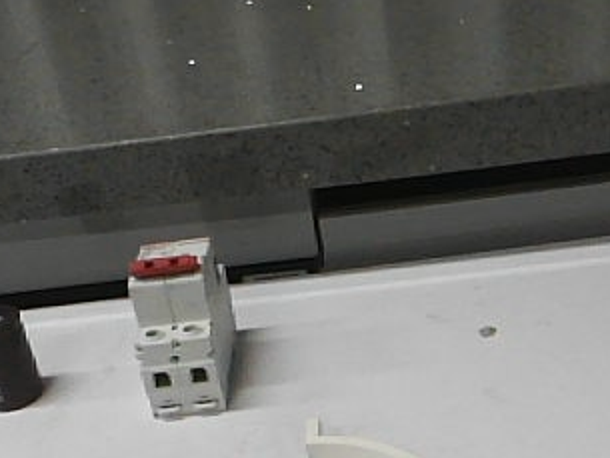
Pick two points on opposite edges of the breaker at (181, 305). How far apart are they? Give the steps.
Physical size ≈ 8.1 cm
Endpoints: (173, 243), (195, 412)
Size in the image = √((195 − 173)² + (412 − 243)²) = 170 px
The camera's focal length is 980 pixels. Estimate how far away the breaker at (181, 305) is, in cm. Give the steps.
Distance = focal length × physical size / size in the image = 980 × 8.1 / 170 = 46.7 cm
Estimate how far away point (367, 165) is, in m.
0.539
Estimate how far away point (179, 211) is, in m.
0.567
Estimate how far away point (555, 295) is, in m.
0.524
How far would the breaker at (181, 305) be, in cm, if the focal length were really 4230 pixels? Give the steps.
Distance = focal length × physical size / size in the image = 4230 × 8.1 / 170 = 201.5 cm
